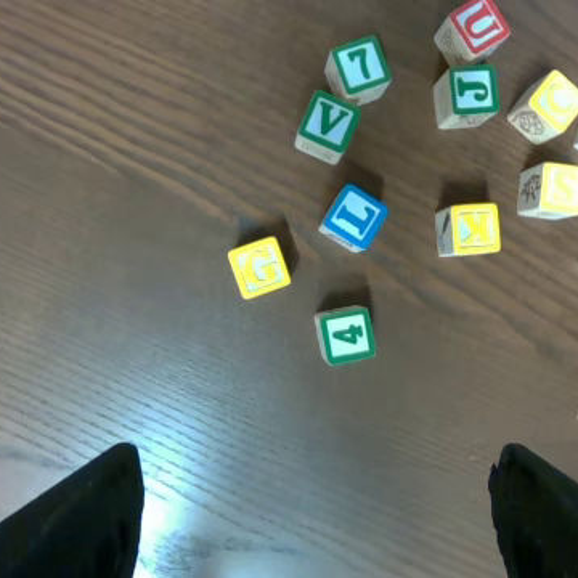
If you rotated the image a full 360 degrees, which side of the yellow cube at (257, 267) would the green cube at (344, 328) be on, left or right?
right
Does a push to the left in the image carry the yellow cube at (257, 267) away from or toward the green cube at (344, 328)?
away from
